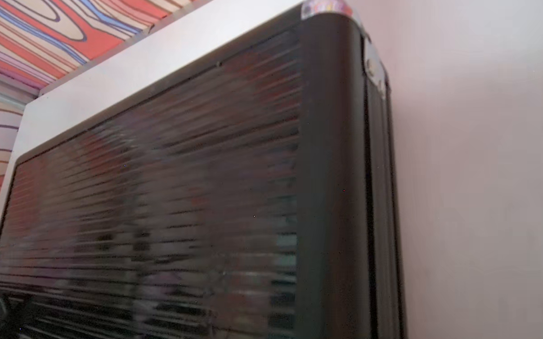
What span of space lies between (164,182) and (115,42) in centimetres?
36.7

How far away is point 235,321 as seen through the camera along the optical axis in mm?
90

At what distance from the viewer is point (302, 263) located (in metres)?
0.080

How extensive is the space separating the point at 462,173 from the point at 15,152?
25.86 inches

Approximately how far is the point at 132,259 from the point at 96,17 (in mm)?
362

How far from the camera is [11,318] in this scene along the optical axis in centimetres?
19.6

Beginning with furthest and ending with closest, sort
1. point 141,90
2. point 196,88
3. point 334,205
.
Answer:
point 141,90, point 196,88, point 334,205

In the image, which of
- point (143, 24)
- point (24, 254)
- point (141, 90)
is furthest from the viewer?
point (143, 24)

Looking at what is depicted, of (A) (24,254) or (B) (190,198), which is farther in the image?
(A) (24,254)

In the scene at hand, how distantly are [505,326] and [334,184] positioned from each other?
0.265 feet

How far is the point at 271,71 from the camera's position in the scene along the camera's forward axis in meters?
0.118

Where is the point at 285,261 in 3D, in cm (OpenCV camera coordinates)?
(0.4, 2.5, 8.6)

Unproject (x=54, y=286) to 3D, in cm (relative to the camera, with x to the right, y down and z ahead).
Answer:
(-12.2, 6.2, 17.2)

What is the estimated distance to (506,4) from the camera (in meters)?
0.131

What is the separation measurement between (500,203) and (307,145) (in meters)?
0.080

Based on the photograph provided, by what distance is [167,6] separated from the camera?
34.7 cm

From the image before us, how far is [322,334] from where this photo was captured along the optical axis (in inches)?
2.76

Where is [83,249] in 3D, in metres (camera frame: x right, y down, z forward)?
(-0.101, 0.041, 0.165)

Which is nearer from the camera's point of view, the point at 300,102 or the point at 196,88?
the point at 300,102

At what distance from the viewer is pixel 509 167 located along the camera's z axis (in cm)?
11.2

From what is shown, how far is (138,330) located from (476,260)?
0.432 feet

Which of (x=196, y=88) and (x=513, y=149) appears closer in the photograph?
(x=513, y=149)

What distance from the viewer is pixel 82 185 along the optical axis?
18.9 cm
